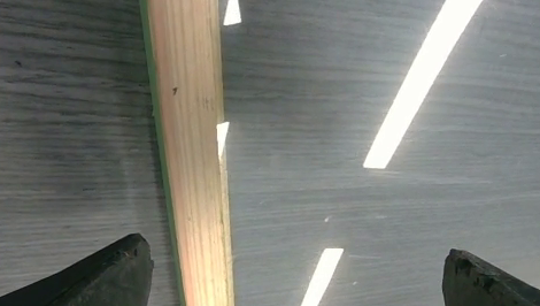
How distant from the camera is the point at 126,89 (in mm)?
150

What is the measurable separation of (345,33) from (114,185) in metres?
0.09

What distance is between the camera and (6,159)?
0.15m

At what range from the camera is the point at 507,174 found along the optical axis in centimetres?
22.8

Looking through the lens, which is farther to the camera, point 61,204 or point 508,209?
point 508,209

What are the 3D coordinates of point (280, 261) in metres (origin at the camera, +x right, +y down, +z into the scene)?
(0.005, 0.045, 0.205)

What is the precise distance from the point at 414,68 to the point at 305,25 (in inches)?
1.88

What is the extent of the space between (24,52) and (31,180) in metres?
0.04

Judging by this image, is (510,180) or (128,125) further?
(510,180)

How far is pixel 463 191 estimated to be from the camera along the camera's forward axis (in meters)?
0.22

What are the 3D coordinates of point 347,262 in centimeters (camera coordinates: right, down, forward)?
(3.5, 5.0, 22.0)

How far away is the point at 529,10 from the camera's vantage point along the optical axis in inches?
7.32

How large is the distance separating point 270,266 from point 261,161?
5.1 cm

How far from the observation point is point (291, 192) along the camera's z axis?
0.19 metres

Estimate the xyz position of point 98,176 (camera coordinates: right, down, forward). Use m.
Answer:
(-0.053, 0.008, 0.159)

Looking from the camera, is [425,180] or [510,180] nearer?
[425,180]

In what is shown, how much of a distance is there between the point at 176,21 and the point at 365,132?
0.09 meters

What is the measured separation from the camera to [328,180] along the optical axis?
192 mm

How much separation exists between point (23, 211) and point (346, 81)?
11.2cm

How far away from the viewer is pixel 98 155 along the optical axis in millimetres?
157

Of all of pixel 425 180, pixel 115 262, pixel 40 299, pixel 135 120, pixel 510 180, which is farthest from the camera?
pixel 510 180

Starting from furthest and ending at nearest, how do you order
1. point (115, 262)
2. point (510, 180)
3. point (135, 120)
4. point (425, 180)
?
point (510, 180), point (425, 180), point (135, 120), point (115, 262)

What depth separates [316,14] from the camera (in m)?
0.16
